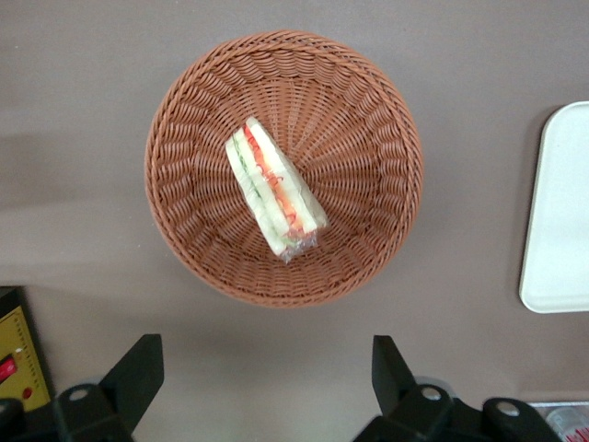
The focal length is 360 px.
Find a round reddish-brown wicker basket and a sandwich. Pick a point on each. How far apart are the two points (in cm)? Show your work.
Round reddish-brown wicker basket: at (368, 110), depth: about 37.6 cm
Sandwich: at (274, 189), depth: about 33.3 cm
Offset across the image: about 13.0 cm
Depth offset = 37.6 - 33.3 = 4.3 cm
Distance = sqrt(offset across the image^2 + depth offset^2) = sqrt(13.0^2 + 4.3^2) = 13.7 cm
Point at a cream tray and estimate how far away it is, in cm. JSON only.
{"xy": [561, 211], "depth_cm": 43.5}
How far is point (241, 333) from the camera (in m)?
0.499
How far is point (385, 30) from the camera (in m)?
0.376
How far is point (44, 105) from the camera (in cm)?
40.5
